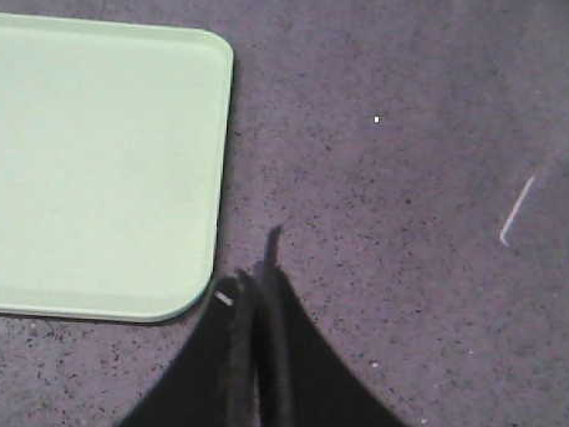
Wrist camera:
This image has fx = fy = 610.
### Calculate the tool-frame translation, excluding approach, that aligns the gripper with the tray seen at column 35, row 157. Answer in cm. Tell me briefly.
You'd move 14.0 cm left and 7.3 cm down.

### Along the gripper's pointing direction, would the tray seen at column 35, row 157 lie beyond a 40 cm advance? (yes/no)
No.

